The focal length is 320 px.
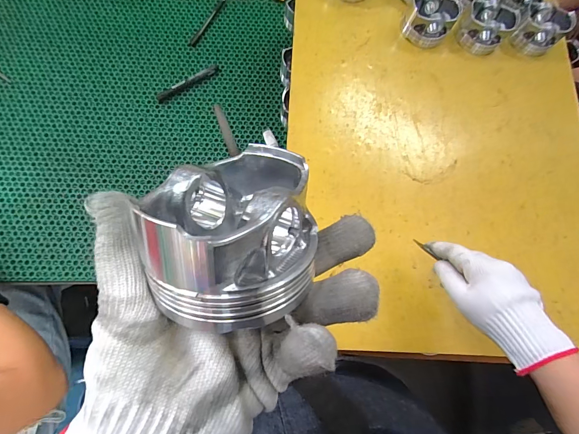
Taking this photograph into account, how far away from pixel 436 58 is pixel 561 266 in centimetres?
38.2

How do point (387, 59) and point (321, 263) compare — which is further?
point (387, 59)

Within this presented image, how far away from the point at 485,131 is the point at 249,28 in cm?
53.7

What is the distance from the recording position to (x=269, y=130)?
2.174 ft

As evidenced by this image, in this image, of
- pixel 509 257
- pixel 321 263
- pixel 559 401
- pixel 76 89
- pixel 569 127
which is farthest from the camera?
pixel 76 89

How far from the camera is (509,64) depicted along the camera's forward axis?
1.805 feet

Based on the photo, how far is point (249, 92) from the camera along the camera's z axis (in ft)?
2.238

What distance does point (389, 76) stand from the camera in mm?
519

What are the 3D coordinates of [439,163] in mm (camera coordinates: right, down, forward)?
(233, -83, 494)

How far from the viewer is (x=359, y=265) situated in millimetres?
447

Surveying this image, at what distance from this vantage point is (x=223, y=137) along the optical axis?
65.5 cm

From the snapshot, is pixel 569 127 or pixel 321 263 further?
pixel 569 127

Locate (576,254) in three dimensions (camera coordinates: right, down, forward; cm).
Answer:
(42.7, 5.6, 47.4)

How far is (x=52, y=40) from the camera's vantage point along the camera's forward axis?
67.3cm

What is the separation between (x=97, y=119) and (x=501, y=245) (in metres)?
0.755

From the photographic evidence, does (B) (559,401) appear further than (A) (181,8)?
No

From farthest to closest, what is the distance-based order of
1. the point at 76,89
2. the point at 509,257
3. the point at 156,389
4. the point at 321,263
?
the point at 76,89 > the point at 509,257 > the point at 321,263 > the point at 156,389

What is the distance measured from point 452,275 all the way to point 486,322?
0.058m

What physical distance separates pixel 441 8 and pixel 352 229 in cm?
53.7

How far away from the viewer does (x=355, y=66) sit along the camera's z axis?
521 mm

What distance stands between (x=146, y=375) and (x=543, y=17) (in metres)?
0.749

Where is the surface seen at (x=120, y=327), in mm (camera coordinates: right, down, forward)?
(-69, 45, 131)

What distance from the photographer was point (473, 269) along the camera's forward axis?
1.104 feet
